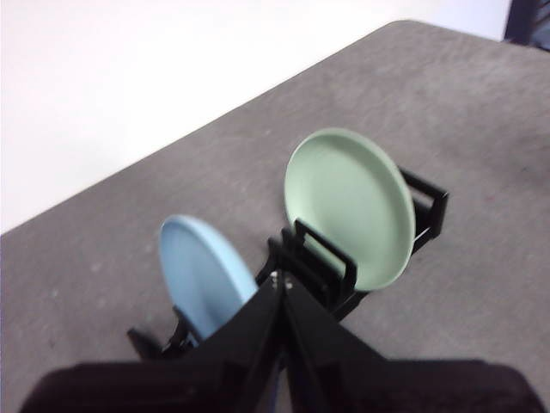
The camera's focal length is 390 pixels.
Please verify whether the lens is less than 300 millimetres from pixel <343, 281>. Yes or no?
no
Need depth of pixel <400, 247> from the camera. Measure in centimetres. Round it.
about 43 centimetres
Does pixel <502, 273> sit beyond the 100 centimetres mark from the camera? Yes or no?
no
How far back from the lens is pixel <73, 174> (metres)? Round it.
about 0.71 metres
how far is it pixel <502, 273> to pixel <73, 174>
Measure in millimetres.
about 702 millimetres
